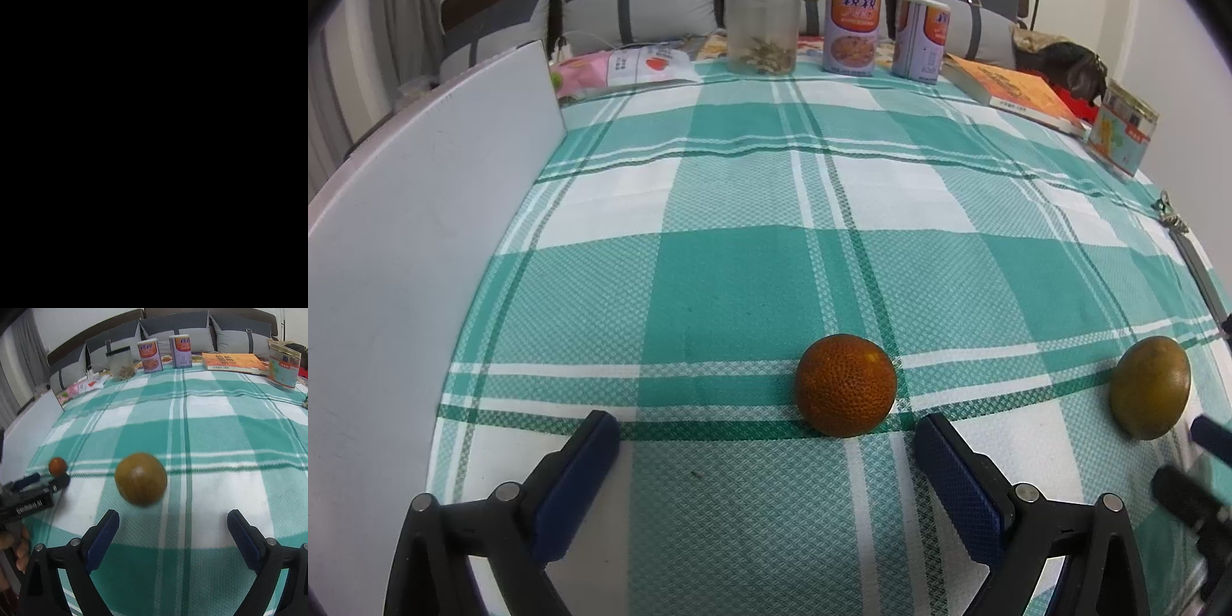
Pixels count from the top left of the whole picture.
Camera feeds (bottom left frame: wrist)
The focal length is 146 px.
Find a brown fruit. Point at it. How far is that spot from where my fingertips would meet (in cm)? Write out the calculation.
Where the fingertips would meet: pixel (173, 510), depth ~ 12.9 cm
Brown fruit: pixel (141, 483), depth ~ 11.1 cm
Forward = object depth - fingertip depth = 11.1 - 12.9 = -1.8 cm
Right of the fingertips ~ -2.6 cm
Down from the fingertips ~ -2.7 cm
Total distance = sqrt(forward**2 + right**2 + down**2) = sqrt((-1.8)**2 + (-2.6)**2 + (-2.7)**2) = 4.2 cm
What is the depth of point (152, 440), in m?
0.190
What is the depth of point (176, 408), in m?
0.230
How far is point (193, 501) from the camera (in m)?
0.134
